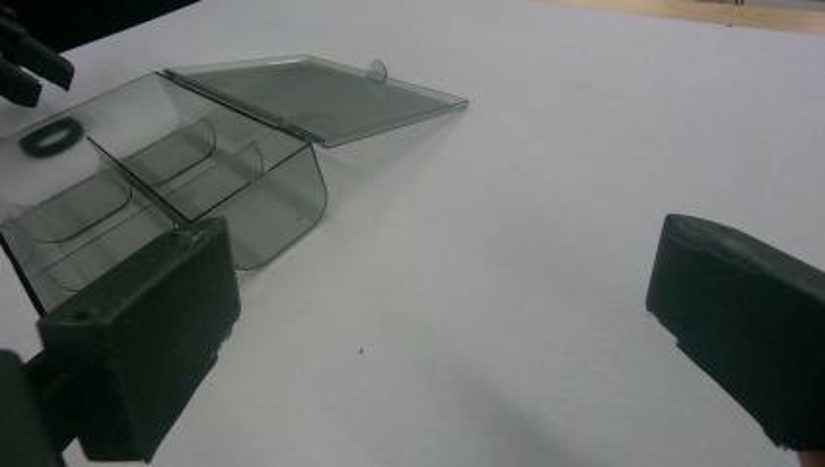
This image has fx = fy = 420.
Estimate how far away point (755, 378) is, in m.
0.065
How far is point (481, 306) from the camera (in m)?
0.177
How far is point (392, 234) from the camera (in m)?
0.213
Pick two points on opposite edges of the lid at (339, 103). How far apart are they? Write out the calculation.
Physical span ≈ 15.4 cm
Edges: (197, 91), (443, 113)
Span in the image = √((443 − 197)² + (113 − 91)²) = 247 px
